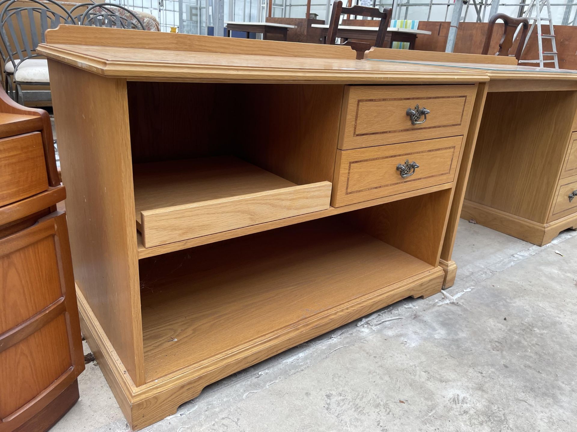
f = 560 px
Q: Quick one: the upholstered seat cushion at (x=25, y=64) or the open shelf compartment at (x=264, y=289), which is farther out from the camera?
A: The upholstered seat cushion
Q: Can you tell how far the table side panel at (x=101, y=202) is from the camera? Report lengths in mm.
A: 1161 millimetres
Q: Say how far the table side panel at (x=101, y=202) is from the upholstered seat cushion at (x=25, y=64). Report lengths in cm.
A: 181.8 centimetres
